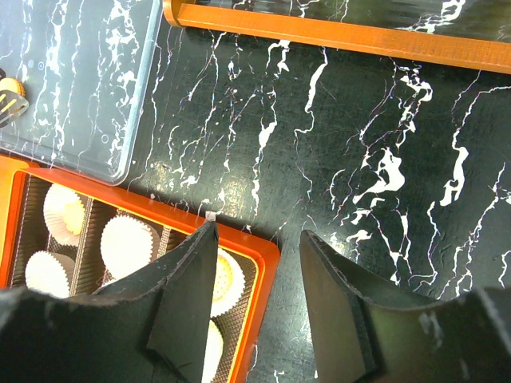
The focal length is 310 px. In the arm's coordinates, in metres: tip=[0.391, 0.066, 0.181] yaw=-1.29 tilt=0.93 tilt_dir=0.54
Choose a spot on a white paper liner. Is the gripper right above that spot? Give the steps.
White paper liner: pixel (130, 242)
Where the gripper would land: (311, 216)
Offset right in the image ~ -0.192 m
Offset up in the image ~ -0.030 m
Image right, in the arm's axes = (cos(yaw), sin(yaw)) = (cos(-1.29), sin(-1.29)) = (0.277, -0.961)
Image up, in the arm's axes = (-sin(yaw), cos(yaw)) = (0.961, 0.277)
Move = offset right * image right + offset up * image up = -0.192 * (0.277, -0.961) + (-0.030) * (0.961, 0.277) = (-0.082, 0.176) m
New position = tip + move = (0.391, 0.066) + (-0.082, 0.176) = (0.309, 0.242) m
Distance to move = sqrt((-0.082)**2 + 0.176**2) = 0.194 m
Lined up (within 0.02 m)? 0.194 >= 0.02, so no
